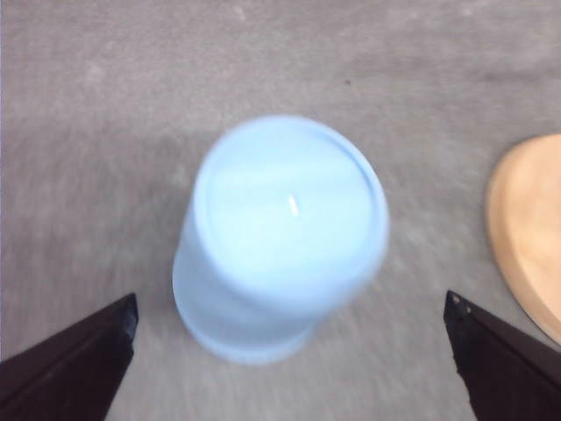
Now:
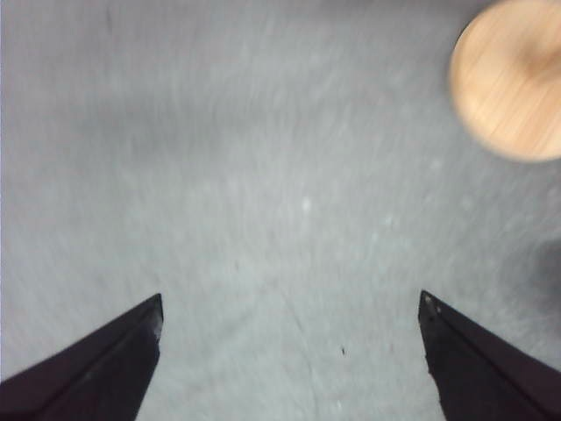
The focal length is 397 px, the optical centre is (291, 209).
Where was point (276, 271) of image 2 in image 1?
out of view
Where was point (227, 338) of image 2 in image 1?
out of view
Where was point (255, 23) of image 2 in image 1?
[201, 138]
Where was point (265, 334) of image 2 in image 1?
out of view
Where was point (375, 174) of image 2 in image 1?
[399, 399]
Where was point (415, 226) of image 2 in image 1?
out of view
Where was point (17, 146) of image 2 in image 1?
out of view
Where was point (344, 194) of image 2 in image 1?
out of view
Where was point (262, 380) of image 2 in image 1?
out of view
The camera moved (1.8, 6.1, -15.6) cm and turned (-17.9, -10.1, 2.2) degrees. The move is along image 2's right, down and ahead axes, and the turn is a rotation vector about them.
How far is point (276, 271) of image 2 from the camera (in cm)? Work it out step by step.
Same point in image 1: out of view, so can't triangulate
Depth by eye ≈ 36.7 cm
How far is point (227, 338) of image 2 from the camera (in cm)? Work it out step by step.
Same point in image 1: out of view, so can't triangulate
Depth by eye ≈ 36.3 cm
